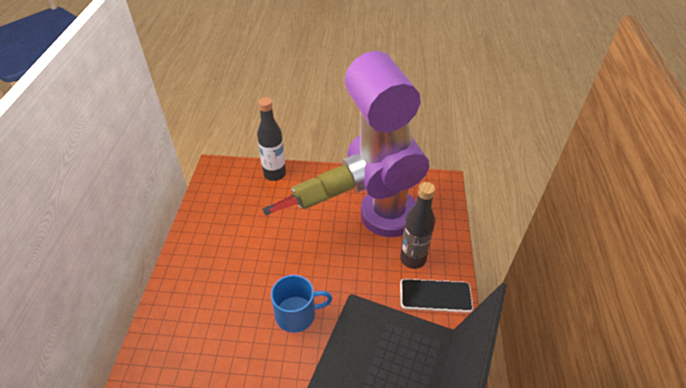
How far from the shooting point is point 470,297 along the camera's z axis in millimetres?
1027

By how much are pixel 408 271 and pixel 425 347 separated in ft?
0.61

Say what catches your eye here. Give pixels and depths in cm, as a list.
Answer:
- phone [436,296]: 102.8 cm
- mug [294,299]: 102.5 cm
- bottle [270,143]: 117.1 cm

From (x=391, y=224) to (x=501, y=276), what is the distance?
867 mm

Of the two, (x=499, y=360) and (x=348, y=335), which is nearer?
(x=348, y=335)

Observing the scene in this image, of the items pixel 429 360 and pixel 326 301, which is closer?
pixel 429 360

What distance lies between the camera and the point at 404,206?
3.682ft

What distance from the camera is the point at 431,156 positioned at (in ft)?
7.39

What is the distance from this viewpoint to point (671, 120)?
0.79 m

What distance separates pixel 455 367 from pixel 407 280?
0.24 metres

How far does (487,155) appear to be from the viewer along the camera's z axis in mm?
2259

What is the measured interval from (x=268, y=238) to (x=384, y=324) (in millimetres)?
343

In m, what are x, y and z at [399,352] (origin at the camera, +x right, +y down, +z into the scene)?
(0.108, 0.305, 0.938)

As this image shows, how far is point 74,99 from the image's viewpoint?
0.88 m

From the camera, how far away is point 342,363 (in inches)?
36.37

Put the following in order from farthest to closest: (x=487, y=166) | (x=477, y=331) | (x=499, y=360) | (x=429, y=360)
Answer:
(x=487, y=166)
(x=499, y=360)
(x=429, y=360)
(x=477, y=331)

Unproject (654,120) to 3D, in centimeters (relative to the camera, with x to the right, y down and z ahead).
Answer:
(53.5, -12.6, 83.7)

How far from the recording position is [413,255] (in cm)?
104.7
